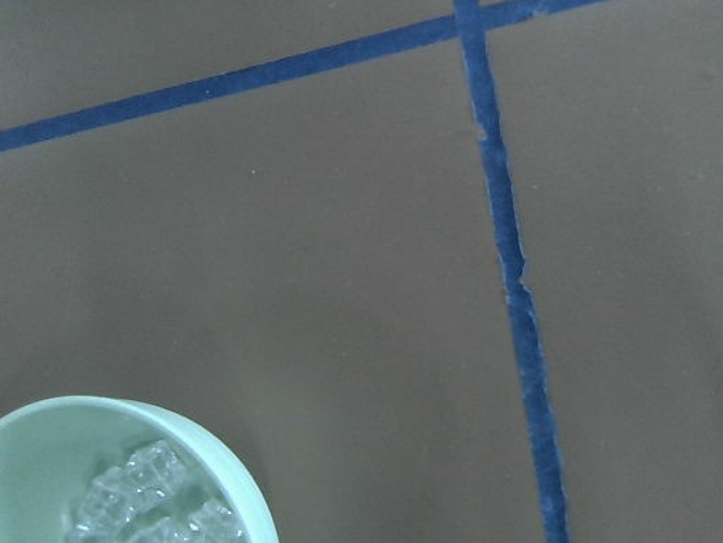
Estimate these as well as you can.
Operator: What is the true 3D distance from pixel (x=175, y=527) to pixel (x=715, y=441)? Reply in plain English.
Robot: The segment joining pixel (x=175, y=527) and pixel (x=715, y=441) has a length of 8.2 inches.
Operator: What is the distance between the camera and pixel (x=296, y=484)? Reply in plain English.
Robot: Measured from the camera, pixel (x=296, y=484) is 10.2 inches away.
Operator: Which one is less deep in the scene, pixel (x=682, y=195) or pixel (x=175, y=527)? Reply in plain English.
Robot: From the camera's viewpoint, the closer of pixel (x=682, y=195) and pixel (x=175, y=527) is pixel (x=682, y=195).
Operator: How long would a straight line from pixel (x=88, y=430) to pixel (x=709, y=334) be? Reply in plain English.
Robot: From pixel (x=88, y=430) to pixel (x=709, y=334) it is 9.5 inches.
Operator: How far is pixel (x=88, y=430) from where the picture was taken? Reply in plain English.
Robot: Pixel (x=88, y=430) lies at roughly 10.2 inches from the camera.
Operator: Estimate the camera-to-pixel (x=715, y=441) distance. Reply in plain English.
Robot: The camera is separated from pixel (x=715, y=441) by 8.7 inches.
